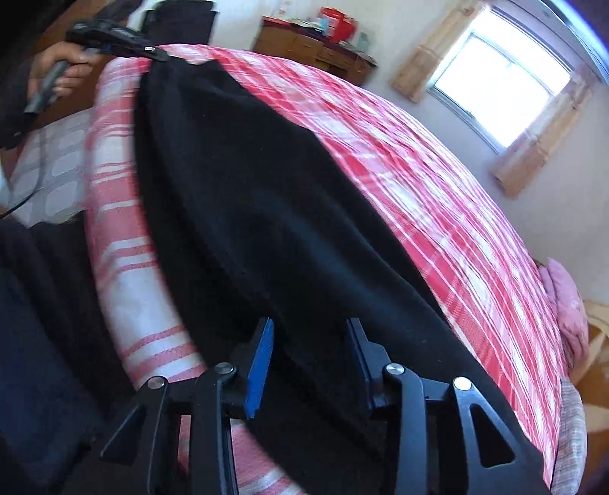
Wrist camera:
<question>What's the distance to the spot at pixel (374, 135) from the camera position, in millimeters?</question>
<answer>404 millimeters.</answer>
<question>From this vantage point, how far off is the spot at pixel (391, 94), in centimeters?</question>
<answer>Maybe 186.2 centimeters.</answer>
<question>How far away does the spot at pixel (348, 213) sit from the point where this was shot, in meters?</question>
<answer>About 0.189 meters from the camera.</answer>
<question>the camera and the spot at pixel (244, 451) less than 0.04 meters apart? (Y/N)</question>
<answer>N</answer>
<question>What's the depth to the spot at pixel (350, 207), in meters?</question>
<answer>Roughly 0.194 meters.</answer>
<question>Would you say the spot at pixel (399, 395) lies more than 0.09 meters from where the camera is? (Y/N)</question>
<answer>N</answer>
